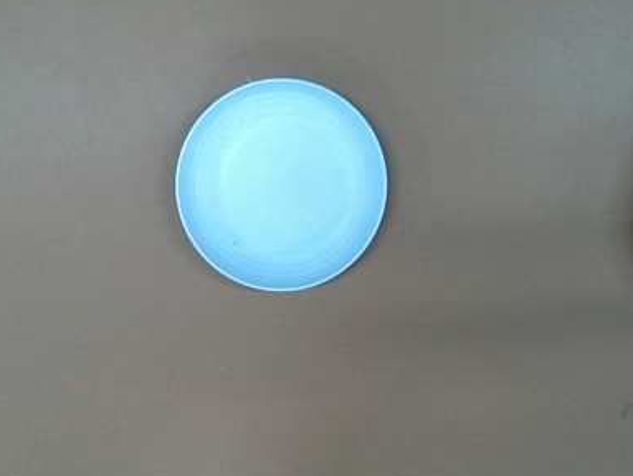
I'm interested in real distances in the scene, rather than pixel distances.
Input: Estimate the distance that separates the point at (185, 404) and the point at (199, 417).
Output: 0.8 inches
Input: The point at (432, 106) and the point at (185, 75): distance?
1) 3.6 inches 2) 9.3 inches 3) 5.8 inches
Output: 2
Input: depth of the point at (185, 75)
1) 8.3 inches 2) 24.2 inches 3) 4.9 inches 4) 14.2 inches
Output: 2
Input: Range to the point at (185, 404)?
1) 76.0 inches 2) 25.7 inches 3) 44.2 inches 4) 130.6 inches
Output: 2
